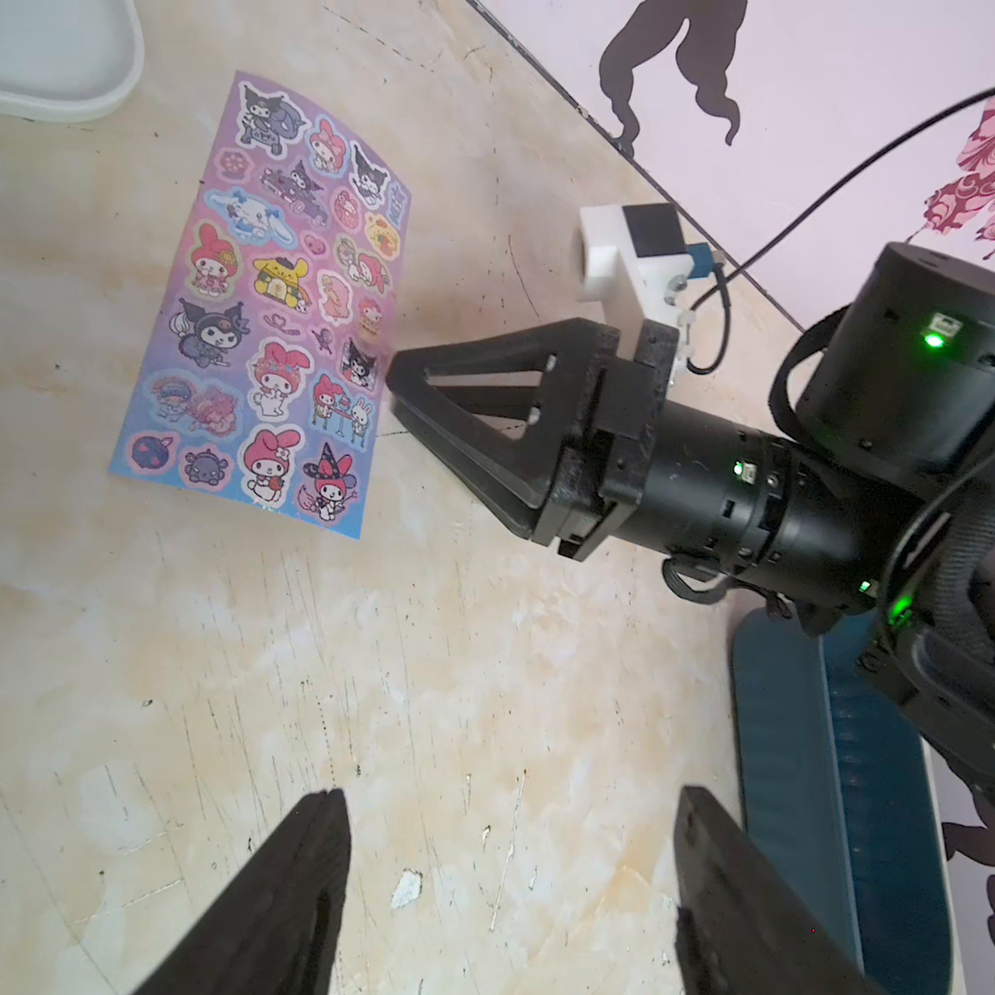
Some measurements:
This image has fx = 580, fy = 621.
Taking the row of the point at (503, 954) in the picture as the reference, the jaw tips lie above it.
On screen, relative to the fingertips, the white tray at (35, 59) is higher.
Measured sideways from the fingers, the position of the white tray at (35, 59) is 5.8 inches left.
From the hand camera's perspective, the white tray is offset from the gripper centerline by 4.8 inches up.
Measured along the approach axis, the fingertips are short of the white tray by 6.3 inches.
